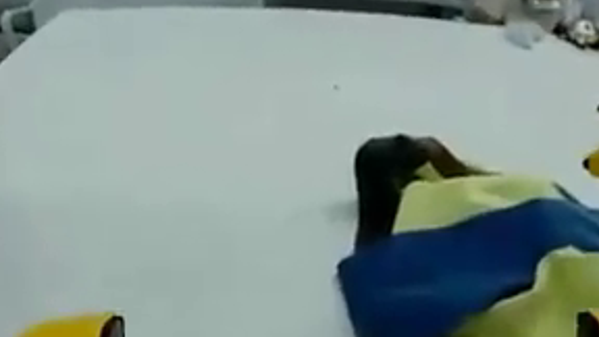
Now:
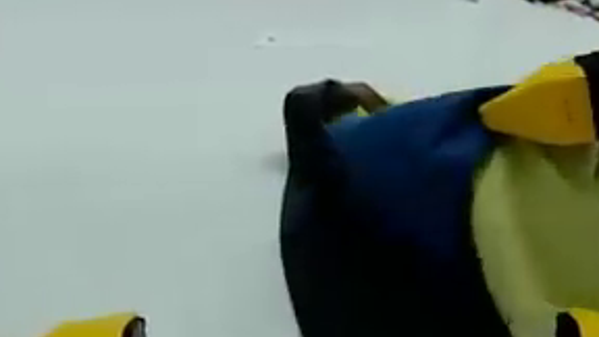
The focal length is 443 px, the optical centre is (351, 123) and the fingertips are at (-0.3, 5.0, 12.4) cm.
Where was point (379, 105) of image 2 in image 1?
[448, 159]
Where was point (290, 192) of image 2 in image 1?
[360, 240]
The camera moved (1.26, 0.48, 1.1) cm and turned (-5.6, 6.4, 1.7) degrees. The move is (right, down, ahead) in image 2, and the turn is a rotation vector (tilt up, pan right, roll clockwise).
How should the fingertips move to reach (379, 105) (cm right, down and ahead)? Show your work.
Same point in image 1: (448, 159)
Lens distortion: too large to triangulate
Depth ≈ 30.7 cm
Right of the camera = (x - centre x) · depth / focal length = (379 - 351) · 30.7 / 443 = 1.9 cm
Down from the camera = (y - centre y) · depth / focal length = (105 - 123) · 30.7 / 443 = -1.2 cm
Offset = (right, down, depth) - fingertips = (1.9, -1.2, 30.7) - (-0.3, 5.0, 12.4) = (2.2, -6.2, 18.3) cm
Between the fingers? no
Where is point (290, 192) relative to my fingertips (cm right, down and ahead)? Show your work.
Same point in image 1: (360, 240)
Lens distortion: too large to triangulate
Depth ≈ 26.5 cm
Right of the camera = (x - centre x) · depth / focal length = (290 - 351) · 26.5 / 443 = -3.6 cm
Down from the camera = (y - centre y) · depth / focal length = (192 - 123) · 26.5 / 443 = 4.1 cm
Offset = (right, down, depth) - fingertips = (-3.6, 4.1, 26.5) - (-0.3, 5.0, 12.4) = (-3.3, -0.9, 14.1) cm
Between the fingers? no
